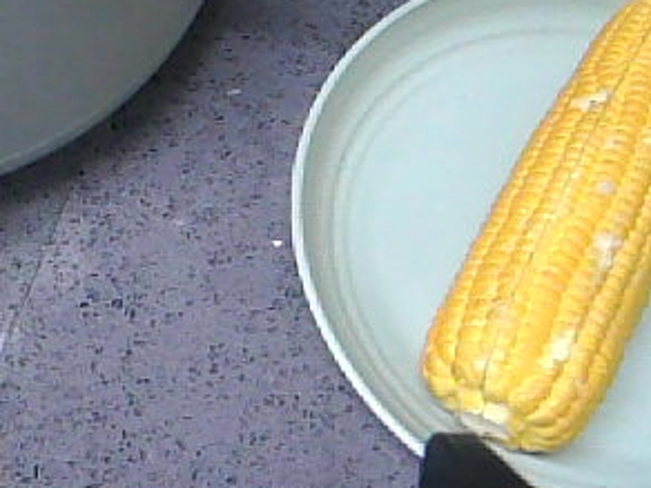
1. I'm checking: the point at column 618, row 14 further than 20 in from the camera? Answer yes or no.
No
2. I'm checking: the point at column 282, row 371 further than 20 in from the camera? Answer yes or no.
No
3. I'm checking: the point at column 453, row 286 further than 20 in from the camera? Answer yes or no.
No
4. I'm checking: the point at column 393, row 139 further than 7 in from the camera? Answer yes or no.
Yes
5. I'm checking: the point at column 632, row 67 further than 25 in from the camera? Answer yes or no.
No
